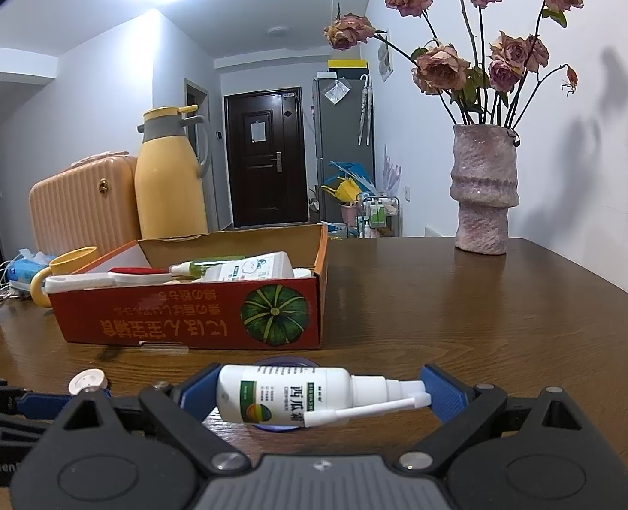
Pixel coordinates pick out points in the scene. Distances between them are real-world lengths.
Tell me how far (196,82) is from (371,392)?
4.296 meters

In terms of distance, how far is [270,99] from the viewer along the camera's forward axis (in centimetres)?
439.6

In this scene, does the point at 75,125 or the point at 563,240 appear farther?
the point at 75,125

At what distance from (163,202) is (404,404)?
56.4 cm

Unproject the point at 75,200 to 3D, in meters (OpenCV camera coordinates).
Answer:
(-0.500, -0.130, 0.529)

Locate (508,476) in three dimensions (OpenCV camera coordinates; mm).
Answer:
(36, 40, 40)

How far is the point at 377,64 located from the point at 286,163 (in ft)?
7.986

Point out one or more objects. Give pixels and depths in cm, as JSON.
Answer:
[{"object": "white spray bottle", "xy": [288, 394], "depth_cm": 11.7}]

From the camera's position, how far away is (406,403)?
113 millimetres

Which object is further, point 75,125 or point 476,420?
point 75,125

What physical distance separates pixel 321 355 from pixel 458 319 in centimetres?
15.7

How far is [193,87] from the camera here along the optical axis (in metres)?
3.363

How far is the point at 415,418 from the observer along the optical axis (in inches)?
7.36

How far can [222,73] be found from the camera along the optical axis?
4264 mm

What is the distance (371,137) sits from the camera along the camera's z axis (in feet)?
9.678

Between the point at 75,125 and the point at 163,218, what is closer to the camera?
the point at 163,218

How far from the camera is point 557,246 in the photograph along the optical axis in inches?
21.86

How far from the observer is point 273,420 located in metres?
0.115
